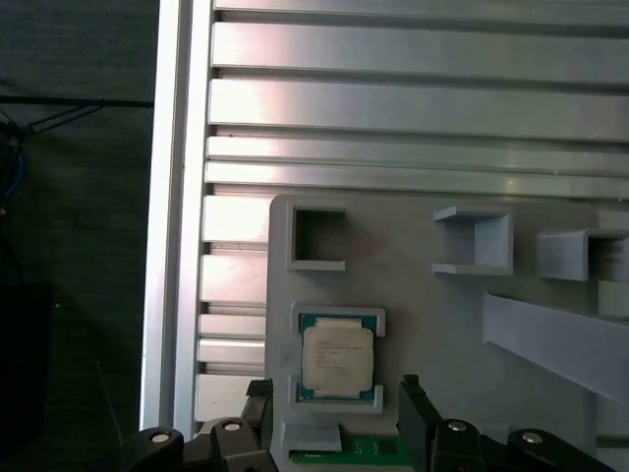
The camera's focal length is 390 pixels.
**Give me the range from the camera to the spot at pixel column 558, row 26. (in centimetres) Round it. Number only.**
27

**the grey tray at column 432, row 335 vs the spot at pixel column 460, row 271, which is further away**
grey tray at column 432, row 335

**Give the 3D distance separating the grey tray at column 432, row 335 and the spot at pixel column 278, row 197. (in centimetres) Round it. Number only.**
14

**I'd like the distance from the camera to the cpu at column 336, row 359. (in centimetres) Round it. Number only.**
24

**Measure the spot at pixel column 80, row 427 to the spot at pixel column 558, row 26, straight line. (in centimetres) Round it. Number only.**
137

**depth of the spot at pixel column 278, row 197
(in centimetres) Round it. Number only.**
26

**Estimate the distance from the camera to the spot at pixel column 108, row 436. (in centimetres) Round it. Number only.**
111

**How far does the camera sit from the spot at pixel column 80, row 427 (centimetres)? Round it. Number only.**
111

